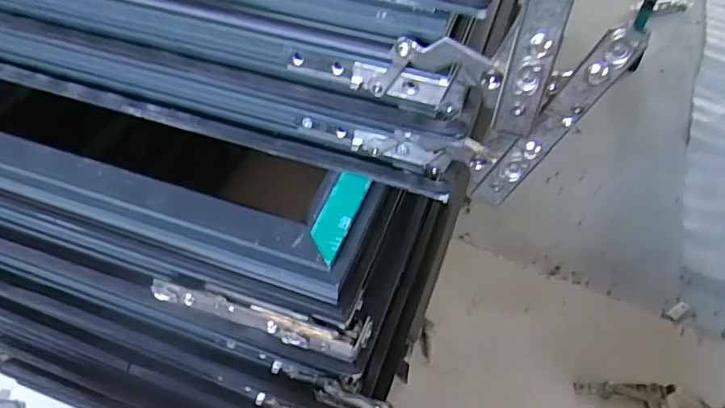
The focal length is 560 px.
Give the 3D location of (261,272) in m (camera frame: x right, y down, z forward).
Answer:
(-0.064, 0.043, 0.355)

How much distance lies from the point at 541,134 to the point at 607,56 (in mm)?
61

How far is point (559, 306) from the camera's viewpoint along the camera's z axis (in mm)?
1014

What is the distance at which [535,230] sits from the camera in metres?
1.148

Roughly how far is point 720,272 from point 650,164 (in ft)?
0.889

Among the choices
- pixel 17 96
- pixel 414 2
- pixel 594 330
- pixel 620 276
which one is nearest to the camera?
pixel 414 2

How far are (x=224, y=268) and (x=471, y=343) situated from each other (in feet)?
2.285

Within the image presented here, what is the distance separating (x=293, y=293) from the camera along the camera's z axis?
13.94 inches

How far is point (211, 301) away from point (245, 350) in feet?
0.238

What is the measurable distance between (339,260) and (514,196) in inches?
36.24

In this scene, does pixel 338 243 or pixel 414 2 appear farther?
pixel 338 243

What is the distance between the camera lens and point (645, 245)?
113.1cm

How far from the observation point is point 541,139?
32.5 cm

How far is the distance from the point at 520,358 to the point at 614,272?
27.8cm

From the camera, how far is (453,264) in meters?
1.055

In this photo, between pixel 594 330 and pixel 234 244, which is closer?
pixel 234 244

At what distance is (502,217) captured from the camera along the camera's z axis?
1157 mm

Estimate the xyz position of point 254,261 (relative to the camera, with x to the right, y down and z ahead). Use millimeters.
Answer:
(-68, 36, 355)

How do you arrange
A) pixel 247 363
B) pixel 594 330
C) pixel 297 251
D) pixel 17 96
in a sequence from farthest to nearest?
pixel 594 330
pixel 17 96
pixel 247 363
pixel 297 251

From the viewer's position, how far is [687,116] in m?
1.379

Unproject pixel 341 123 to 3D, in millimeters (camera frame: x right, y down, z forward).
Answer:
(-15, -56, 388)

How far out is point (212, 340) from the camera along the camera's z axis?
432 millimetres

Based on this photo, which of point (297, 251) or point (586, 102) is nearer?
point (586, 102)
